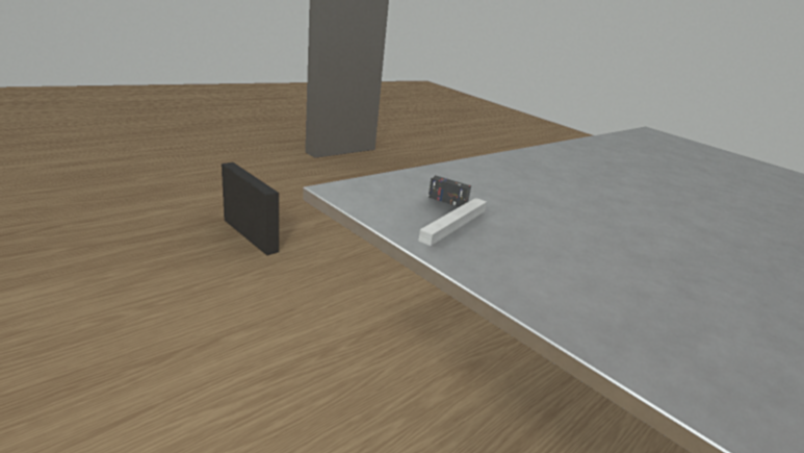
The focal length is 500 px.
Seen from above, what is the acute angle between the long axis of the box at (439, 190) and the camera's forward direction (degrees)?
66

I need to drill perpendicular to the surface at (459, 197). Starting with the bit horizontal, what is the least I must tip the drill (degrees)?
0

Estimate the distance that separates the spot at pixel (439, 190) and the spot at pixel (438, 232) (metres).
0.195

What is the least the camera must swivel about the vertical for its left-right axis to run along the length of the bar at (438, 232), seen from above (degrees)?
56

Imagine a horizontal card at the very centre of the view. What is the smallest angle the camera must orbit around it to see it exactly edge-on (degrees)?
25

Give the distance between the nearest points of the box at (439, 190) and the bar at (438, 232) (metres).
0.013

